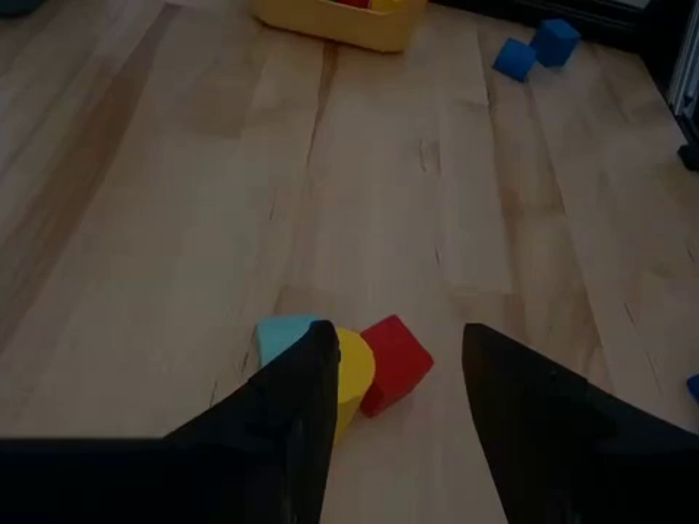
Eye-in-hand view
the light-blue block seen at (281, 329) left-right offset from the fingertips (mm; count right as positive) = -48
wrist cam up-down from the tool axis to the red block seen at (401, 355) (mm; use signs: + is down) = 50
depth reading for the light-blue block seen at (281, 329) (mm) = 213
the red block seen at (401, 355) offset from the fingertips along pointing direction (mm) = 81
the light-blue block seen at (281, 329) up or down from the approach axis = down
